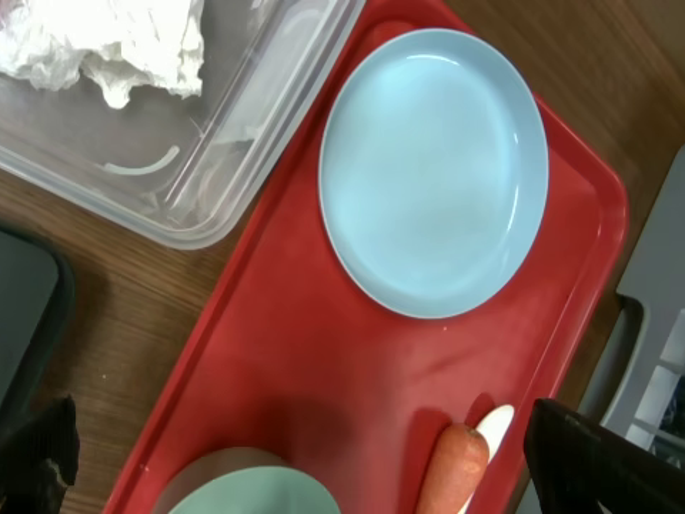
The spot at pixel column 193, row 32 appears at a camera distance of 9 in.
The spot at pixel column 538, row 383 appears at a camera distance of 16 in.
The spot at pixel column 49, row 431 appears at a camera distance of 3 in.
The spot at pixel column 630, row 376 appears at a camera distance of 16 in.
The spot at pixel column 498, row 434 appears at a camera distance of 15 in.
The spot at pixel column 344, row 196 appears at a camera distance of 12 in.
